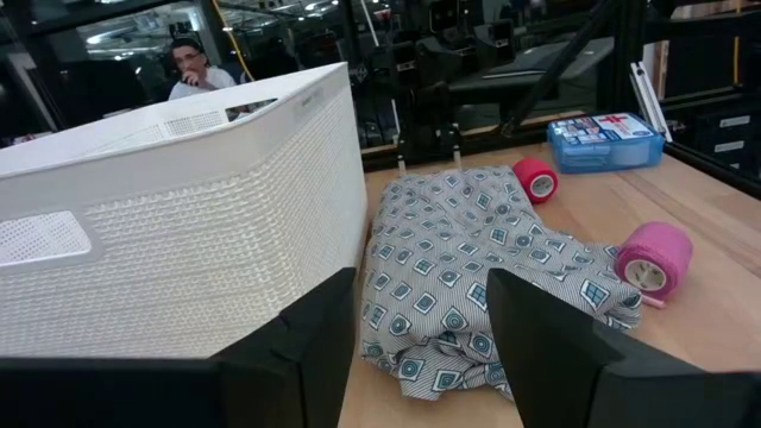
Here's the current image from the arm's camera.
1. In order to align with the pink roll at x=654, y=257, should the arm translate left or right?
right
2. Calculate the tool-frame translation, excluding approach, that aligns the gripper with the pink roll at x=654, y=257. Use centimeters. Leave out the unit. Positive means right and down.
(20.2, 7.6)
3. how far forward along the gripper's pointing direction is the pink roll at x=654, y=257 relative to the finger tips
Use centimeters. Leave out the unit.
17.6
